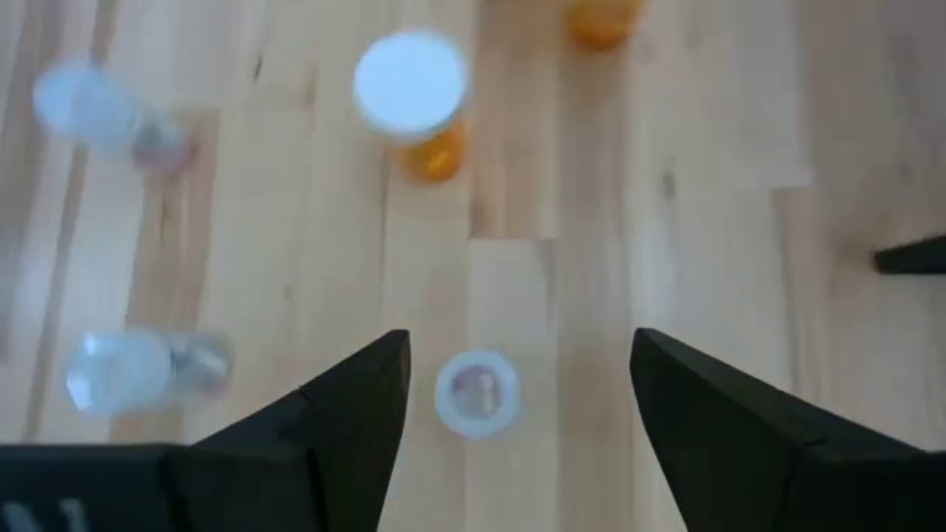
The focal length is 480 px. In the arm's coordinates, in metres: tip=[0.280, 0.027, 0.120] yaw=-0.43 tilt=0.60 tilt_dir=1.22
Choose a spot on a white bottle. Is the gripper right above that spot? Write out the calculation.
White bottle: pixel (478, 379)
Going straight down, the gripper lands at: (516, 372)
Error right in the image: about -0.018 m
Error up in the image: about -0.003 m
Image right, in the arm's axes = (cos(yaw), sin(yaw)) = (cos(-0.43), sin(-0.43)) = (0.909, -0.417)
Image up, in the arm's axes = (-sin(yaw), cos(yaw)) = (0.417, 0.909)
Move = error right * image right + error up * image up = -0.018 * (0.909, -0.417) + (-0.003) * (0.417, 0.909) = (-0.018, 0.005) m
Target = tip + move = (0.280, 0.027) + (-0.018, 0.005) = (0.262, 0.032) m
Length of the move = sqrt((-0.018)^2 + 0.005^2) = 0.019 m
Lined up (within 0.02 m)? 0.019 < 0.02, so yes
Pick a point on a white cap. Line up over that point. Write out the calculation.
White cap: pixel (411, 67)
Going straight down, the gripper lands at: (516, 372)
Error right in the image: about -0.042 m
Error up in the image: about 0.117 m
Image right, in the arm's axes = (cos(yaw), sin(yaw)) = (cos(-0.43), sin(-0.43)) = (0.909, -0.417)
Image up, in the arm's axes = (-sin(yaw), cos(yaw)) = (0.417, 0.909)
Move = error right * image right + error up * image up = -0.042 * (0.909, -0.417) + 0.117 * (0.417, 0.909) = (0.011, 0.124) m
Target = tip + move = (0.280, 0.027) + (0.011, 0.124) = (0.291, 0.151) m
Length of the move = sqrt(0.011^2 + 0.124^2) = 0.124 m
Lined up to begin with (within 0.02 m)? 0.124 >= 0.02, so no
